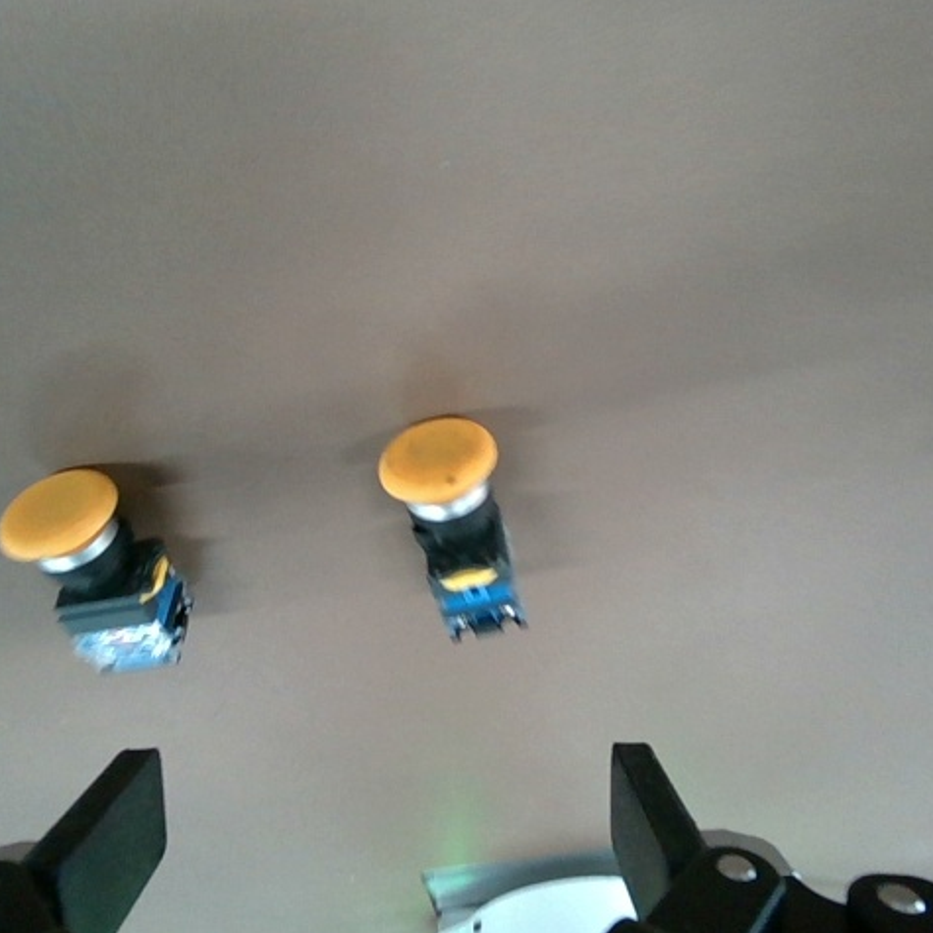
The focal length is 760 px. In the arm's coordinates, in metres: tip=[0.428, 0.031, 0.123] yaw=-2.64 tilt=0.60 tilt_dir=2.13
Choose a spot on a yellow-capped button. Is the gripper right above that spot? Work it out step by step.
Yellow-capped button: pixel (61, 515)
Spot straight below the gripper: (391, 441)
Offset right in the image: about -0.111 m
Offset up in the image: about -0.015 m
Image right, in the arm's axes = (cos(yaw), sin(yaw)) = (cos(-2.64), sin(-2.64)) = (-0.877, -0.481)
Image up, in the arm's axes = (-sin(yaw), cos(yaw)) = (0.481, -0.877)
Move = offset right * image right + offset up * image up = -0.111 * (-0.877, -0.481) + (-0.015) * (0.481, -0.877) = (0.090, 0.067) m
New position = tip + move = (0.428, 0.031) + (0.090, 0.067) = (0.518, 0.098) m
Length of the move = sqrt(0.090^2 + 0.067^2) = 0.112 m
Lined up (within 0.02 m)? 0.112 >= 0.02, so no
